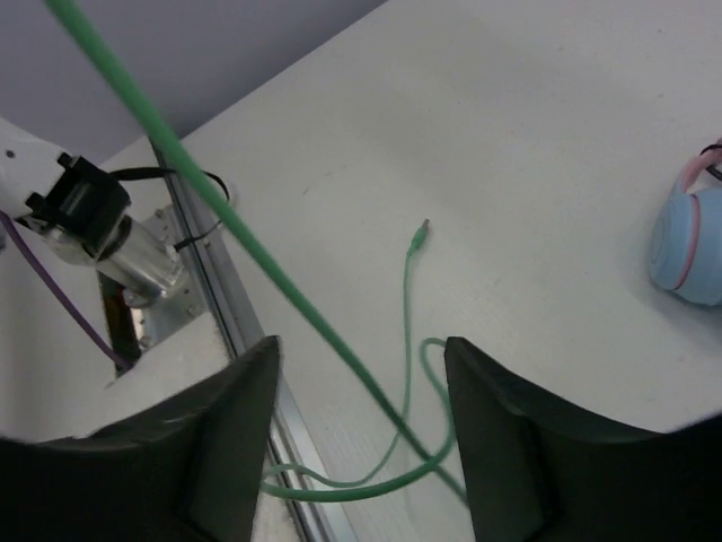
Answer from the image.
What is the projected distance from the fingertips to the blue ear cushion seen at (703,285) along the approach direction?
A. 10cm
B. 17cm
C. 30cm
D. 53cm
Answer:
A
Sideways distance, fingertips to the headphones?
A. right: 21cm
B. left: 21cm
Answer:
A
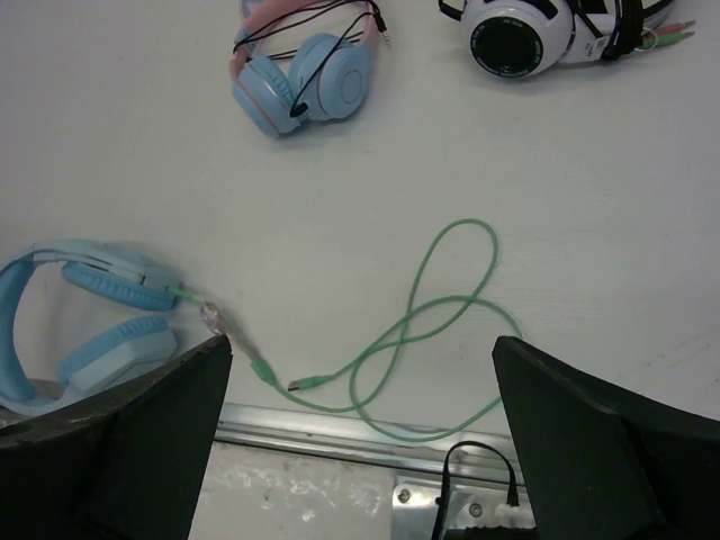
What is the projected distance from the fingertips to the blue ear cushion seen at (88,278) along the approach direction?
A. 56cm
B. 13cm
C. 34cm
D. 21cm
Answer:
D
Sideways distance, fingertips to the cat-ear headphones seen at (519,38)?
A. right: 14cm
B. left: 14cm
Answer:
A
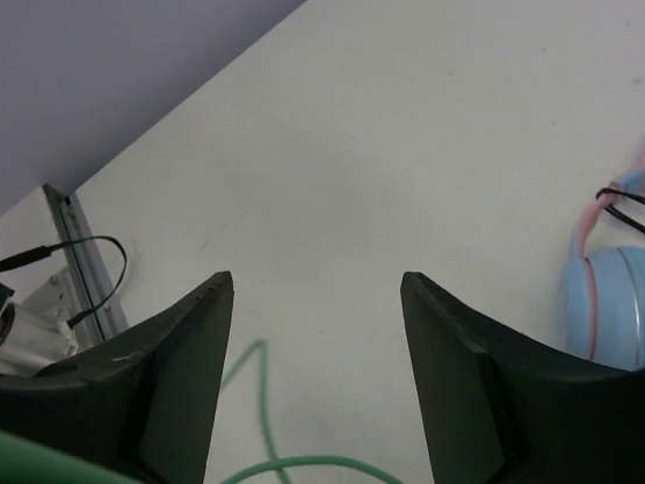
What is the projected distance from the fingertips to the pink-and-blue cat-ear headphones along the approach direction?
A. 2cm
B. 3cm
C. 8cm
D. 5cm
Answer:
D
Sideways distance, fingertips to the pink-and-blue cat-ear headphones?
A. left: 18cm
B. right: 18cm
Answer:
B
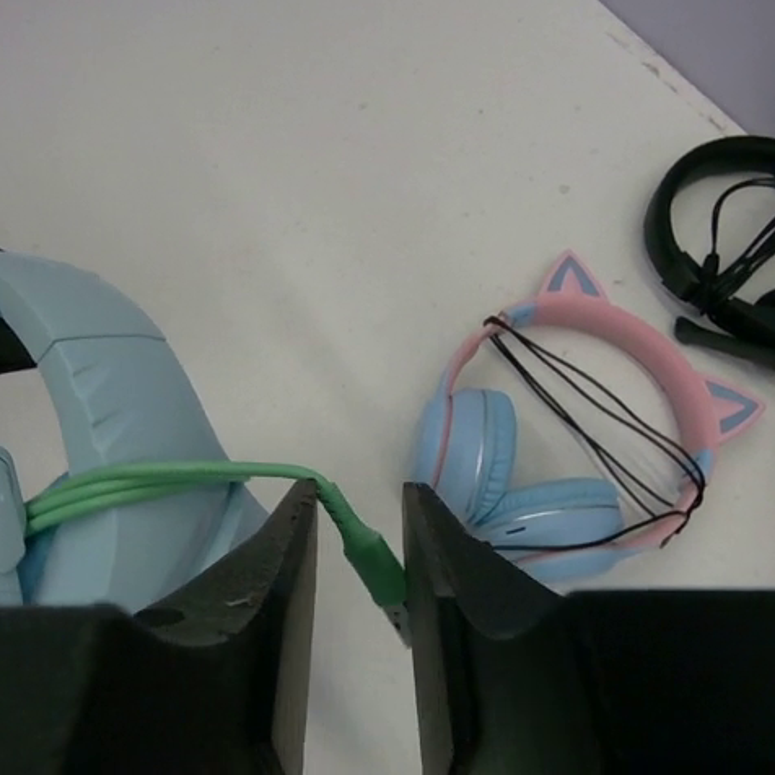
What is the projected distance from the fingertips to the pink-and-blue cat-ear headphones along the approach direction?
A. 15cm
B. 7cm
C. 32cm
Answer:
A
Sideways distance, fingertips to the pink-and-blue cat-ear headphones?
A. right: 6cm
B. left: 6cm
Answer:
A
